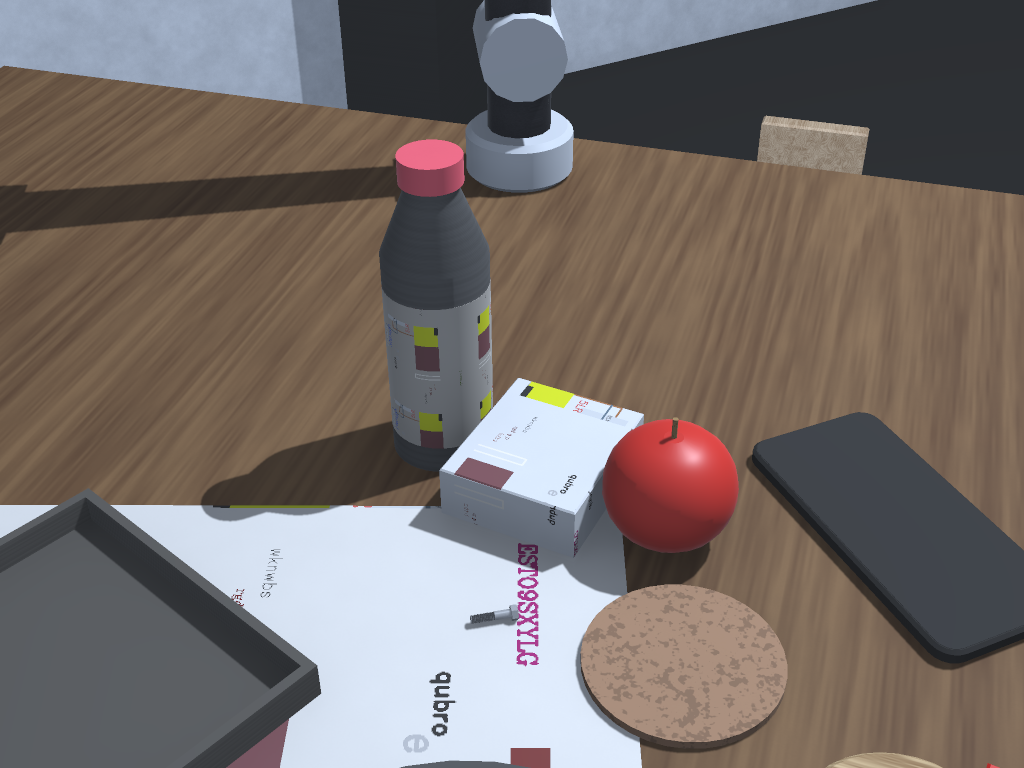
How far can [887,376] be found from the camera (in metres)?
0.70

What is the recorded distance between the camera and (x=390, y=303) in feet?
1.93

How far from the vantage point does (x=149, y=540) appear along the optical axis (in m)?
0.57

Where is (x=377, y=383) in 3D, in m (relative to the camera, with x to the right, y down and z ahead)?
(-0.074, 0.000, 0.695)

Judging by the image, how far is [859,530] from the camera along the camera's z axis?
586mm

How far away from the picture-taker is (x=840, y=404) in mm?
676

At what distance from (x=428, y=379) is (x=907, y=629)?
0.793 ft

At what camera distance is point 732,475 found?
56.5cm

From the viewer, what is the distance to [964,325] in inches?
28.99

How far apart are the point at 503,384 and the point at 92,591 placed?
0.791 feet

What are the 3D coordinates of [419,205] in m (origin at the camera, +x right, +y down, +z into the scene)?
(-0.041, -0.079, 0.560)

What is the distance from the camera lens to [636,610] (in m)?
0.55

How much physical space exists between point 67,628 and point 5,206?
41.7 cm

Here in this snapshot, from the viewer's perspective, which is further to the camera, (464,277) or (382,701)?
(464,277)

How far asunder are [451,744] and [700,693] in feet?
0.34

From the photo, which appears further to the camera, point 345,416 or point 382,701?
point 345,416

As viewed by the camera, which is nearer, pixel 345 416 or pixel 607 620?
pixel 607 620

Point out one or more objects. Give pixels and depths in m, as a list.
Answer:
- bolt (496,615): 0.549 m
- bottle (435,307): 0.576 m
